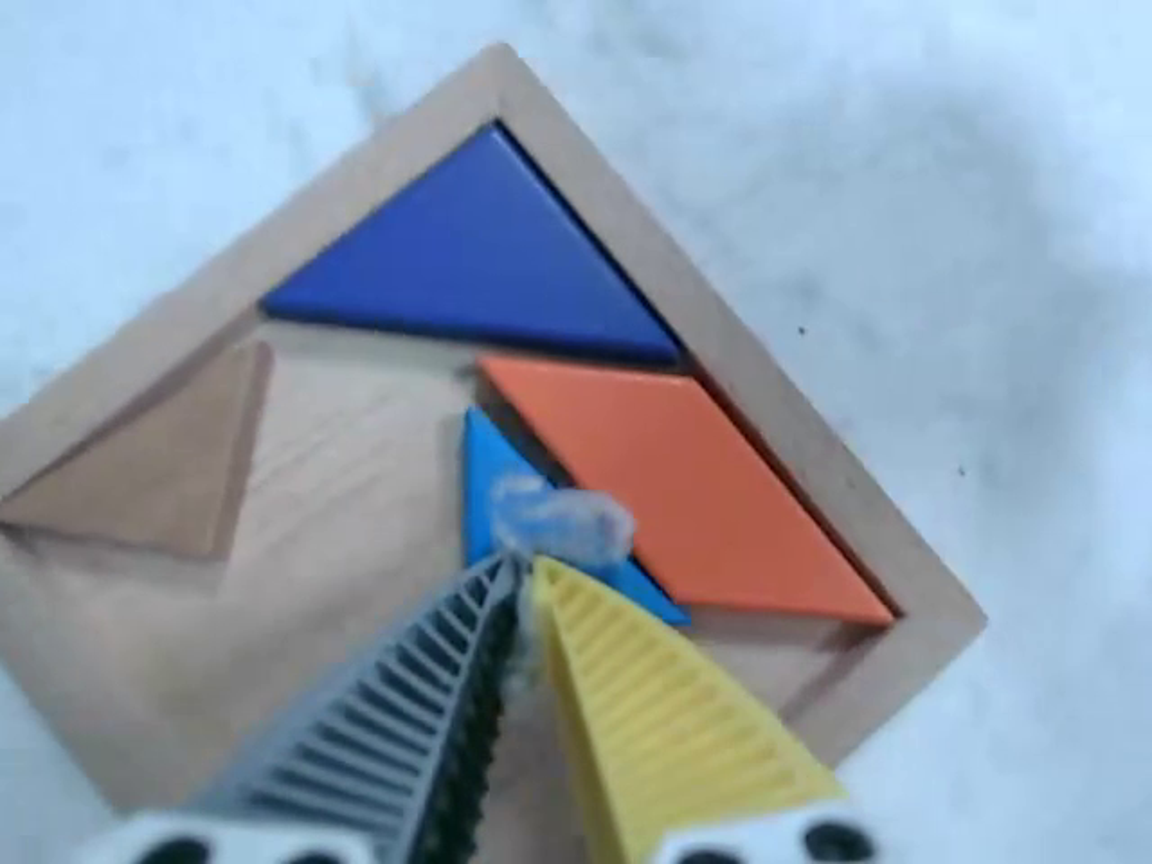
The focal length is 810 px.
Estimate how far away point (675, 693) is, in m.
0.10
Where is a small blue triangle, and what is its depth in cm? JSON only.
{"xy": [490, 458], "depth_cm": 12.9}
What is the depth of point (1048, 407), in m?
0.14
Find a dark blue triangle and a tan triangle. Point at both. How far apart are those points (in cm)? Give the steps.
Dark blue triangle: at (477, 256), depth: about 13.0 cm
Tan triangle: at (157, 485), depth: about 12.8 cm
Difference across the image: about 6.2 cm
Depth difference = 13.0 - 12.8 = 0.2 cm
Total distance = sqrt(difference across the image^2 + depth difference^2) = sqrt(6.2^2 + 0.2^2) = 6.2 cm
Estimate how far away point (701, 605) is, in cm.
12.6
